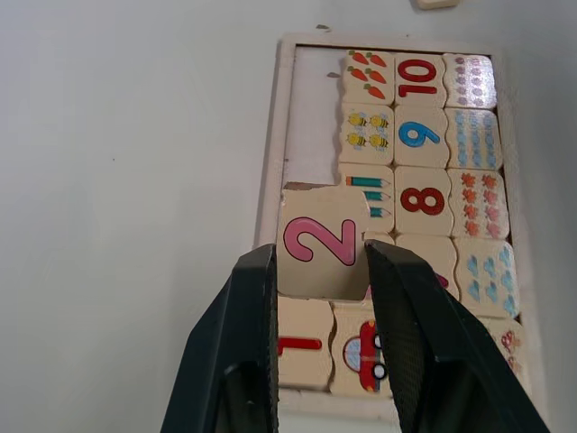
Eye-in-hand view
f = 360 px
Input: The spot at (322,383) — depth? Roughly is fine.
Output: about 6 in
Input: Is the separation between the spot at (464,328) and the camera under 6 in? Return a boolean.
Output: true
Input: How far back from the lens is the spot at (223,29)? Roughly is fine.
Output: about 8 in
Input: Is the spot at (390,291) located more distant from the camera compared to the spot at (300,67)? Return a boolean.
Output: false
Input: distance from camera to the spot at (399,391)? Roughly is fine.
Output: about 3 in
Input: I want to know how far the spot at (442,14) is from the camera. Roughly is fine.
Output: about 8 in
Input: Using depth, how far is the spot at (322,383) from the spot at (442,14)? Roughly is fine.
Output: about 9 in
Input: Please give distance of the spot at (390,291) from the spot at (223,29). Roughly is fine.
Output: about 8 in
